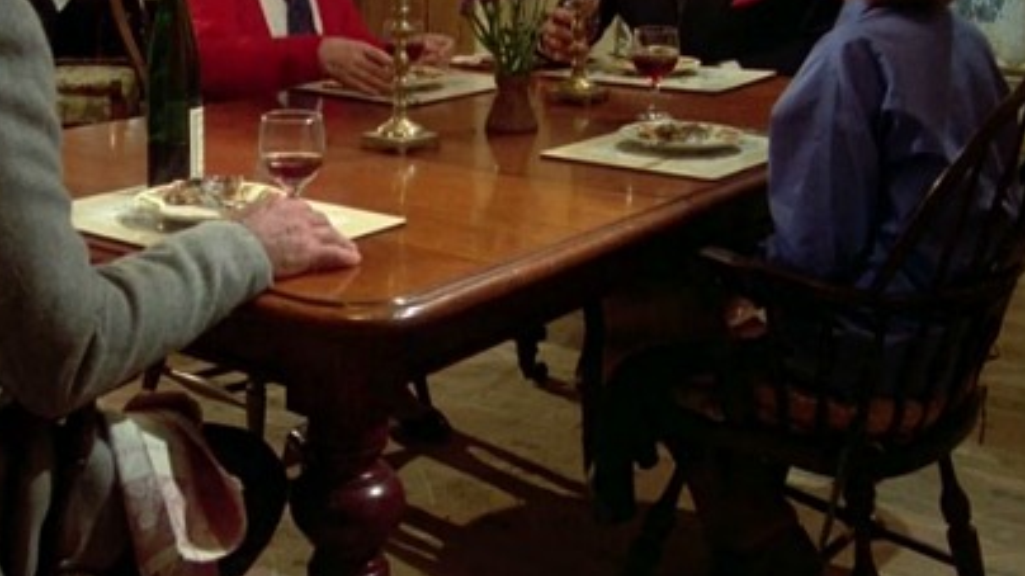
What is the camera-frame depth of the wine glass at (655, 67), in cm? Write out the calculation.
Edges: (656, 25), (656, 122)
Real span across the view: about 15.1 cm
Span in the image = 122 - 25 = 97 px
Focal length: about 1500 px
Depth = focal length * real span / span in the image = 1500 * 15.1 / 97 = 233.5 cm
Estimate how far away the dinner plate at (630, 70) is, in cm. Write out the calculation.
Edges: (593, 66), (700, 69)
Real span across the view: about 21.2 cm
Span in the image = sqrt((700 - 593)^2 + (69 - 66)^2) = 107 px
Depth = focal length * real span / span in the image = 1500 * 21.2 / 107 = 297.2 cm
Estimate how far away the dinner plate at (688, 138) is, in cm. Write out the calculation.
Edges: (623, 134), (740, 143)
Real span across the view: about 16.7 cm
Span in the image = sqrt((740 - 623)^2 + (143 - 134)^2) = 117 px
Depth = focal length * real span / span in the image = 1500 * 16.7 / 117 = 214.1 cm
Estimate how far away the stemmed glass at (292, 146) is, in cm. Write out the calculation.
Edges: (293, 108), (293, 196)
Real span across the view: about 9.8 cm
Span in the image = 196 - 108 = 88 px
Depth = focal length * real span / span in the image = 1500 * 9.8 / 88 = 167.0 cm
